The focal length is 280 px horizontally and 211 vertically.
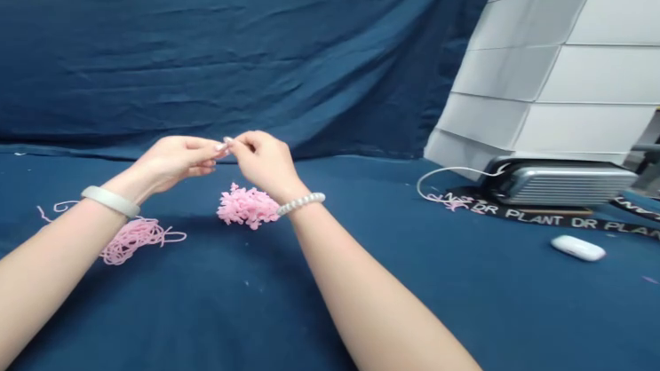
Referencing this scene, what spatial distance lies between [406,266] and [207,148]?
358 mm

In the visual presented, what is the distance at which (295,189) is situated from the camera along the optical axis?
32.0cm

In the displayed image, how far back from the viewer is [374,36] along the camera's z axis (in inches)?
23.83

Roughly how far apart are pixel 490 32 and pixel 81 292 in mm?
922

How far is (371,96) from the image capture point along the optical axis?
724 mm

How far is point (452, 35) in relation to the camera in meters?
0.673

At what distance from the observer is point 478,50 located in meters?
0.687

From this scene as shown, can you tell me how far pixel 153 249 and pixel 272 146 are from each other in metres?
0.253

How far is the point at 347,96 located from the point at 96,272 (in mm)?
658

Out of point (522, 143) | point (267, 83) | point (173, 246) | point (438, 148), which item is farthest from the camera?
point (438, 148)

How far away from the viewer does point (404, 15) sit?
0.594 meters

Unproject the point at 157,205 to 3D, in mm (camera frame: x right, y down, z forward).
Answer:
(-288, 57, 445)

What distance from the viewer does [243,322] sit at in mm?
314

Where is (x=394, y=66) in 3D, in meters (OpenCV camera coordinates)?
(0.158, -0.370, 0.683)

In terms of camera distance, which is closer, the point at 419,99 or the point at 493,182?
the point at 493,182

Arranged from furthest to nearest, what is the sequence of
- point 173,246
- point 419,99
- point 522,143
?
point 419,99, point 522,143, point 173,246

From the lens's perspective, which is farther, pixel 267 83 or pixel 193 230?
pixel 267 83

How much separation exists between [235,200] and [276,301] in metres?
0.217

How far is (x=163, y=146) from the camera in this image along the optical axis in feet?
0.940

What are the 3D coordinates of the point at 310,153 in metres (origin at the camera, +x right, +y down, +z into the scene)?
(-0.049, -0.116, 0.804)

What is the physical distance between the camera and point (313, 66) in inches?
24.43

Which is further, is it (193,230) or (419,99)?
(419,99)

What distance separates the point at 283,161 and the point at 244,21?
0.485m
